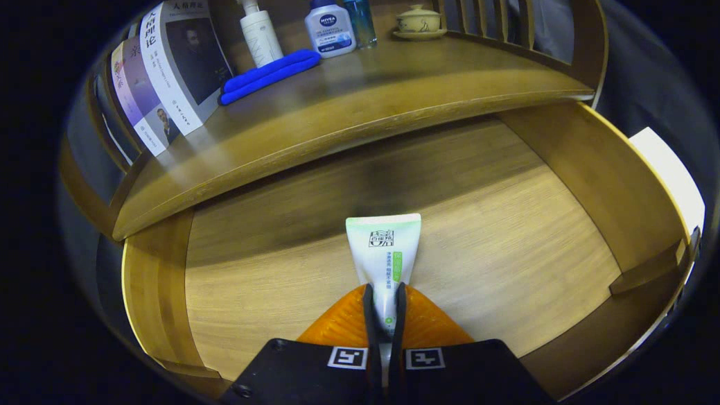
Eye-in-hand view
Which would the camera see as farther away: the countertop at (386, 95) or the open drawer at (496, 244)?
open drawer

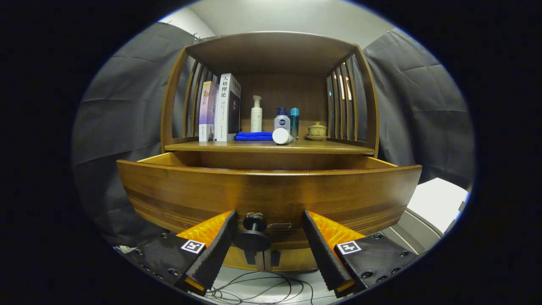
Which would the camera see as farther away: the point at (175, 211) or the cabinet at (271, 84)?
cabinet at (271, 84)

